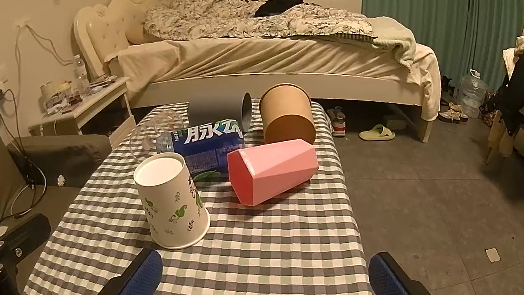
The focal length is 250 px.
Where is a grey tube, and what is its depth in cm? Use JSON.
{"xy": [207, 108], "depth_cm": 39.6}
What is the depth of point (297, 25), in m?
1.10
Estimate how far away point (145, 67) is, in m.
1.18
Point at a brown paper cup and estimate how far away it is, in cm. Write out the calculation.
Position in the image: (285, 104)
Opposite edges: (262, 118), (311, 111)
Size in the image = √((311 - 262)² + (118 - 111)²) = 49 px
True size ≈ 7.1 cm
Depth = focal length × true size / size in the image = 250 × 7.1 / 49 = 36.2 cm
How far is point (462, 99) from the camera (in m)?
1.82
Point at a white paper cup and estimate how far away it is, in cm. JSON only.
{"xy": [178, 217], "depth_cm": 22.8}
